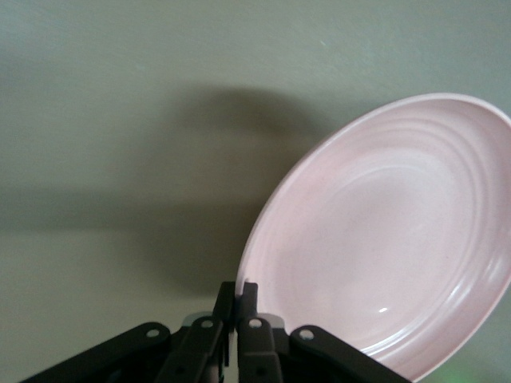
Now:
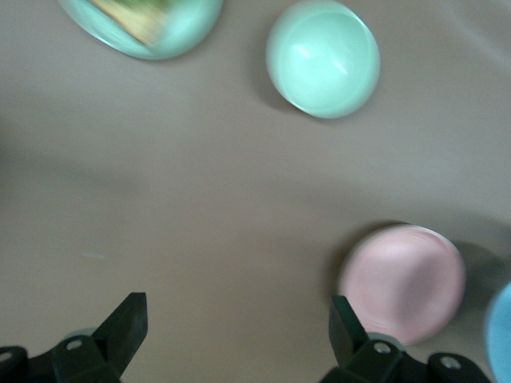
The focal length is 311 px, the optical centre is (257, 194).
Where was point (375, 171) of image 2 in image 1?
[327, 57]
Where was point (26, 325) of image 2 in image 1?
out of view
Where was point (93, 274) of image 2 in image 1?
out of view
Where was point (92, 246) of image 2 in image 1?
out of view
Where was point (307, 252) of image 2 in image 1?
[231, 228]
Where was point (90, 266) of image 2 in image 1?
out of view
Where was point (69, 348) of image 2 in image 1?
on the gripper
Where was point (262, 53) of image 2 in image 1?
out of view
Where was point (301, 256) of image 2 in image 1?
[221, 237]
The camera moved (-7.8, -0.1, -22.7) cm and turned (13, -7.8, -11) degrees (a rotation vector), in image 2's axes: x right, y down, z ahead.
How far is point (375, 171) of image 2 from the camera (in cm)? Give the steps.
Match in image 1: (327, 57)
Lens distortion: small
With the camera's turn undone = (327, 57) rotated by (-13, 7.8, 11) degrees = (385, 149)
Parallax in y = 149 - 171 = -22 px
Pixels from centre = 149 - 194 = -45 px
Depth = (focal length * move down - pixels from centre * move ahead) / parallax = (311 * (-0.1) - (-45) * (-22.7)) / (-22) = (-31.1 - 1021.5) / (-22) = -1052.6 / (-22) = 47.8 cm
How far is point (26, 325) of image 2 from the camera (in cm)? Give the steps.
Match in image 1: out of view, so can't triangulate
Depth ~ 49.2 cm
